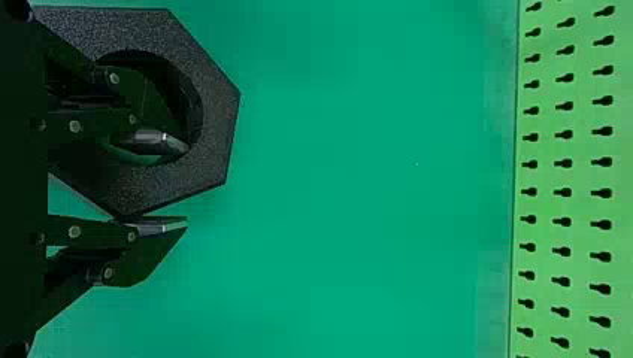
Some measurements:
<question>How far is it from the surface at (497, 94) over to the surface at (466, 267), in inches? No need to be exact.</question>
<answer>12</answer>
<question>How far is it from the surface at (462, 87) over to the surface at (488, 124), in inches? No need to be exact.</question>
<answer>4</answer>
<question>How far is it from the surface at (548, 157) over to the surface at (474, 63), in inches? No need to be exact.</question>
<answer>9</answer>
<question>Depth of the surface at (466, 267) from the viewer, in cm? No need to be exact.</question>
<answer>54</answer>
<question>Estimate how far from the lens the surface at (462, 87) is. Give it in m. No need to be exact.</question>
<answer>0.53</answer>
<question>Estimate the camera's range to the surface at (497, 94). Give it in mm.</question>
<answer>578</answer>
